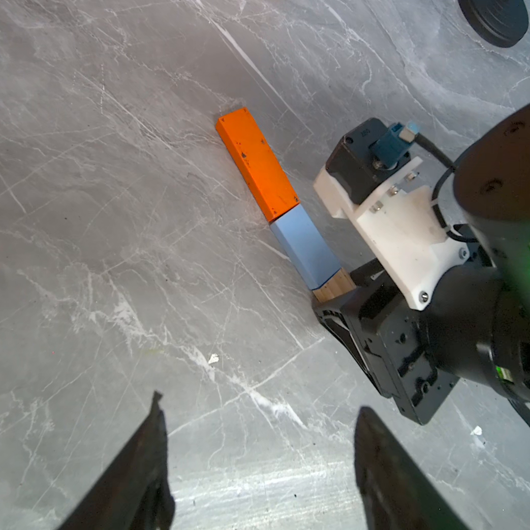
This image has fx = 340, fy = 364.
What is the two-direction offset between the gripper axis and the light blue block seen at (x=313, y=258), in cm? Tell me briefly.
Shift 3.9 centimeters right and 5.3 centimeters down.
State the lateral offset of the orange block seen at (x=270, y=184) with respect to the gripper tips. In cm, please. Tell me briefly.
I'd say 0.4 centimeters right.
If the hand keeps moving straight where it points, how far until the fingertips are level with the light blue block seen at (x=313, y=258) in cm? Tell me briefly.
The light blue block seen at (x=313, y=258) is 17.5 centimeters ahead.
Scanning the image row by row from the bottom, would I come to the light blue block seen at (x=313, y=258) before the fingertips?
No.
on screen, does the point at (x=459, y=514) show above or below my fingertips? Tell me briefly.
The point at (x=459, y=514) appears below the fingertips in the image.
